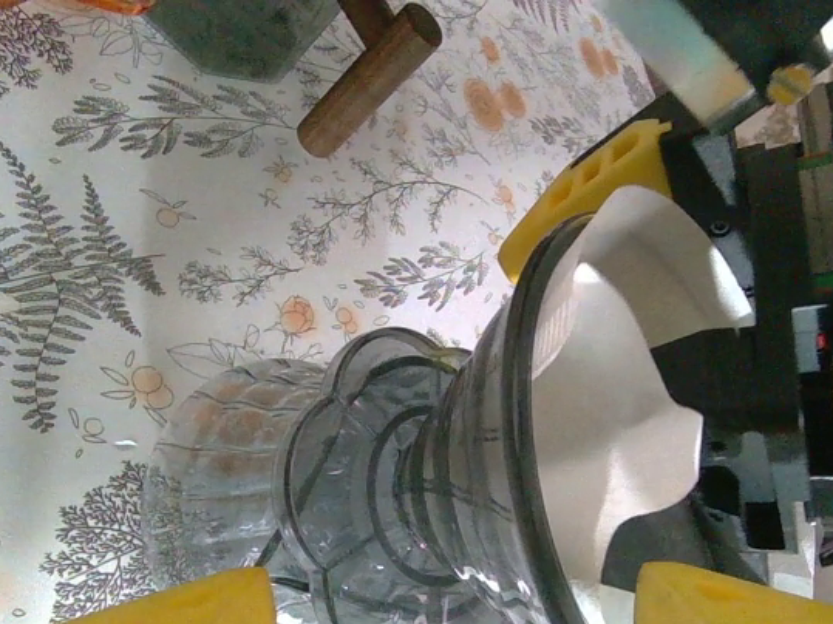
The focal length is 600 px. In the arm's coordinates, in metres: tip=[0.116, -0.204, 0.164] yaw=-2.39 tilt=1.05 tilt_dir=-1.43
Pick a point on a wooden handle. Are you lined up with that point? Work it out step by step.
Wooden handle: pixel (413, 37)
Where the gripper would land, going straight down: (124, 588)
Error right in the picture ≈ 0.042 m
Error up in the picture ≈ 0.195 m
Picture right, in the arm's axes = (cos(yaw), sin(yaw)) = (cos(-2.39), sin(-2.39)) = (-0.731, -0.683)
Picture up, in the arm's axes = (-sin(yaw), cos(yaw)) = (0.683, -0.731)
Move = error right · picture right + error up · picture up = 0.042 · (-0.731, -0.683) + 0.195 · (0.683, -0.731) = (0.102, -0.171) m
Target = tip + move = (0.116, -0.204) + (0.102, -0.171) = (0.218, -0.375) m
Distance to move = √(0.102² + (-0.171)²) = 0.199 m
Lined up (within 0.02 m)? 0.199 ≥ 0.02, so no
